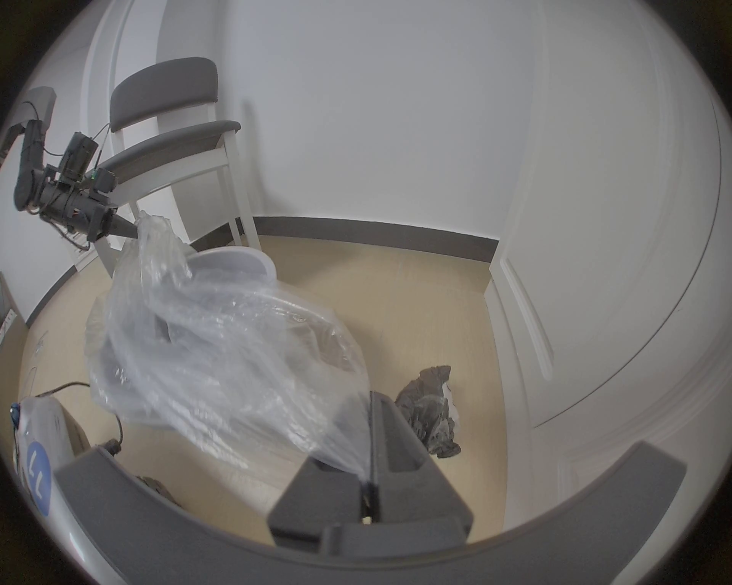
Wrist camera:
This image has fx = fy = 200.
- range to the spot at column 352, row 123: 49.7 cm
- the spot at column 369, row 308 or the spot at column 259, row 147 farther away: The spot at column 259, row 147
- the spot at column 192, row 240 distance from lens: 62.9 cm
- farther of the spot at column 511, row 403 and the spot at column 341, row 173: The spot at column 341, row 173
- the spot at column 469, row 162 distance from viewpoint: 48.5 cm
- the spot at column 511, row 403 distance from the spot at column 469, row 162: 62.5 cm
